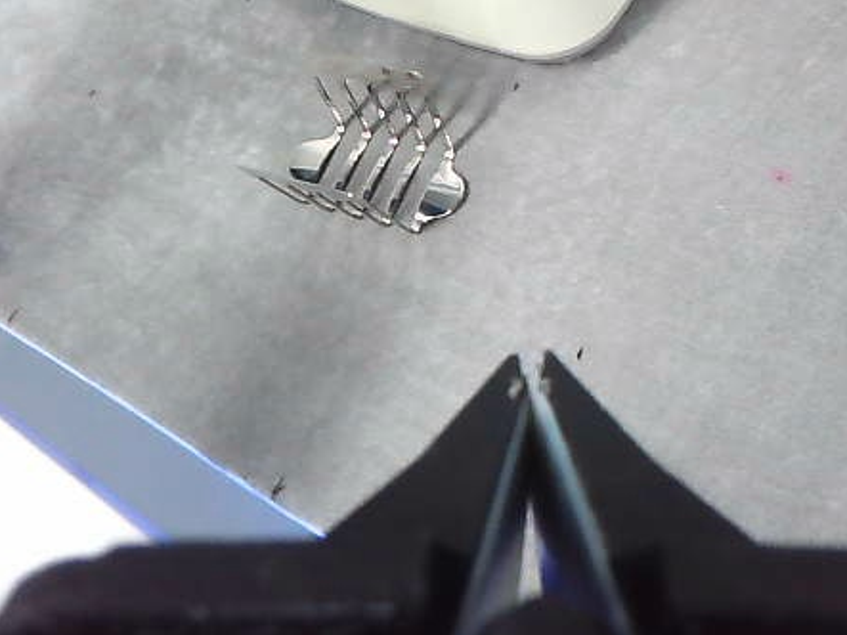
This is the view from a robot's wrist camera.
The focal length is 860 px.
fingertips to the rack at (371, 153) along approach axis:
0.372 meters
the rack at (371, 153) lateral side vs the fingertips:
left
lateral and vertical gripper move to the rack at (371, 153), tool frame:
left: 0.092 meters, down: 0.078 meters
